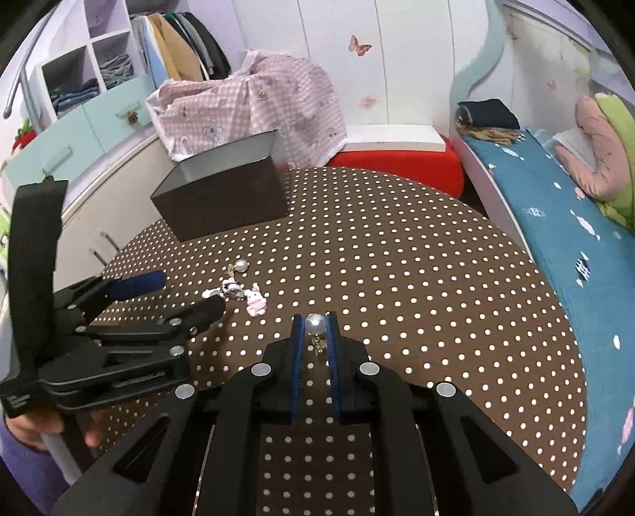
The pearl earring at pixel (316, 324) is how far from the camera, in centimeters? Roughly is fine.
The depth is 13 cm.
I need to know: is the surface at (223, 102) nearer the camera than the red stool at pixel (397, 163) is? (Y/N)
Y
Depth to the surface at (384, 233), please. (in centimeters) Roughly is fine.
Roughly 21 cm.
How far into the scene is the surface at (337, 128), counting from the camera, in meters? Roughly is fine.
The camera is 1.09 m from the surface at (337, 128).
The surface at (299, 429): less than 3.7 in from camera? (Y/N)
N
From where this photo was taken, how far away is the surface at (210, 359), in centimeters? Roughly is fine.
Somewhere near 16 cm.
